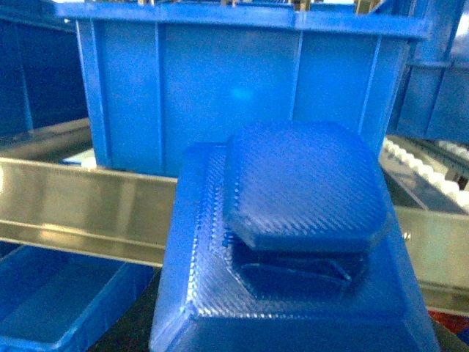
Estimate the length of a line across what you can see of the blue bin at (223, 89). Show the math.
Actual size ≈ 30.1 cm
Opposite edges: (86, 88), (396, 91)
Apparent size = √((396 − 86)² + (91 − 88)²) = 310 px
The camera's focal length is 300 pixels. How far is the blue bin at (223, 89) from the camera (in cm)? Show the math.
Distance = focal length × actual size ÷ apparent size = 300 × 30.1 ÷ 310 = 29.1 cm
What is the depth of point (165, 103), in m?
0.30
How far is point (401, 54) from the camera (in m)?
0.26
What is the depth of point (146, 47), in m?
0.28
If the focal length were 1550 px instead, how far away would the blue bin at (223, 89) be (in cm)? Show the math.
Distance = focal length × actual size ÷ apparent size = 1550 × 30.1 ÷ 310 = 150.5 cm
